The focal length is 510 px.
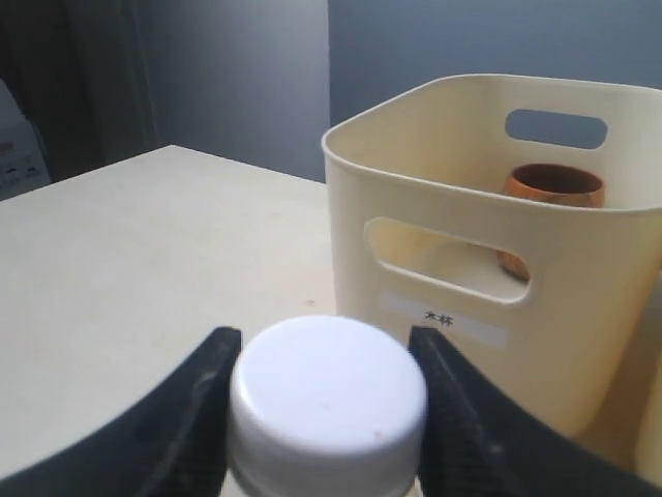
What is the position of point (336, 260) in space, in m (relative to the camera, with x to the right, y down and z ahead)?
(0.004, 0.019, 0.285)

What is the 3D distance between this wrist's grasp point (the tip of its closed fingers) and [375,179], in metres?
0.127

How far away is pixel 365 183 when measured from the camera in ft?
0.781

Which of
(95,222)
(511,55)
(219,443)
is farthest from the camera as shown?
(511,55)

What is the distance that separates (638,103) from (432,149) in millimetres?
147

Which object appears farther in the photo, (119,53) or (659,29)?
(119,53)

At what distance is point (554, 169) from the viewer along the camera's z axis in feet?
1.316

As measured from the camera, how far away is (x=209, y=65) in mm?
1155

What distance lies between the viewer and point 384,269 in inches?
10.09

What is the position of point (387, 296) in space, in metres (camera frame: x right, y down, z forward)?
(0.030, 0.036, 0.264)

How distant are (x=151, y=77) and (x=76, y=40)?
12.04 inches

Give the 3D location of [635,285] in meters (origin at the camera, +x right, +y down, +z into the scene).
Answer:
(0.127, 0.024, 0.214)

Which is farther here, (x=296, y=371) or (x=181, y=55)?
(x=181, y=55)

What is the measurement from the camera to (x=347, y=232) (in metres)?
0.263

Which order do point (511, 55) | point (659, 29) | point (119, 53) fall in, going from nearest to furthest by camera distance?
point (659, 29) → point (511, 55) → point (119, 53)

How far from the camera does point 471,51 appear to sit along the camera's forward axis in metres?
0.759

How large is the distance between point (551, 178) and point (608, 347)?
193 millimetres

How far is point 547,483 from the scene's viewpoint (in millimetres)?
63

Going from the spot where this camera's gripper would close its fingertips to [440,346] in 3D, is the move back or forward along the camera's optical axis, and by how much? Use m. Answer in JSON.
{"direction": "back", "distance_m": 0.017}

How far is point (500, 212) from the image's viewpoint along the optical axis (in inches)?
8.11

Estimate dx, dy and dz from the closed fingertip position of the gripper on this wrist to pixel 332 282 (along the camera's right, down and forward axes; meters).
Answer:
(0.003, 0.012, 0.286)

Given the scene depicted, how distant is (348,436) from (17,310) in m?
0.392

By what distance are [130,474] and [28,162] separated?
4.626ft

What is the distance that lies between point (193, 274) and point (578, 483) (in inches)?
15.26

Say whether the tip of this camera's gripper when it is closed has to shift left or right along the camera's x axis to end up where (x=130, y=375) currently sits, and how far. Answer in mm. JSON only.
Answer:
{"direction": "left", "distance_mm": 124}

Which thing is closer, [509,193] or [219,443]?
[219,443]

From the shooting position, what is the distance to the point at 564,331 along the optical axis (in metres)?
0.223
